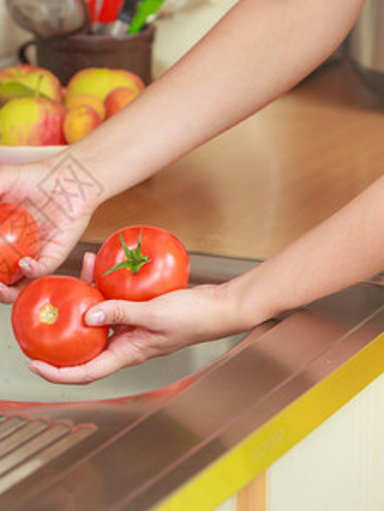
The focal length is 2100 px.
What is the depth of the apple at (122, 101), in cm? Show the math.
Opposite edges: (105, 116), (138, 91)
Real size ≈ 4.0 cm
Apparent size = √((138 − 105)² + (116 − 91)²) = 41 px
Depth = focal length × real size ÷ apparent size = 2100 × 4.0 ÷ 41 = 204.9 cm
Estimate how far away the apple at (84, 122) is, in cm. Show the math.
Opposite edges: (64, 138), (98, 113)
Real size ≈ 3.9 cm
Apparent size = √((98 − 64)² + (138 − 113)²) = 42 px
Depth = focal length × real size ÷ apparent size = 2100 × 3.9 ÷ 42 = 195.0 cm
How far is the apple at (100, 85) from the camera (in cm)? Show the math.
Opposite edges: (66, 86), (144, 85)
Real size ≈ 7.8 cm
Apparent size = √((144 − 66)² + (86 − 85)²) = 78 px
Depth = focal length × real size ÷ apparent size = 2100 × 7.8 ÷ 78 = 210.0 cm
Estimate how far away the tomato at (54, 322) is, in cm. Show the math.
Opposite edges: (12, 326), (108, 327)
Real size ≈ 7.2 cm
Apparent size = √((108 − 12)² + (327 − 326)²) = 96 px
Depth = focal length × real size ÷ apparent size = 2100 × 7.2 ÷ 96 = 157.5 cm
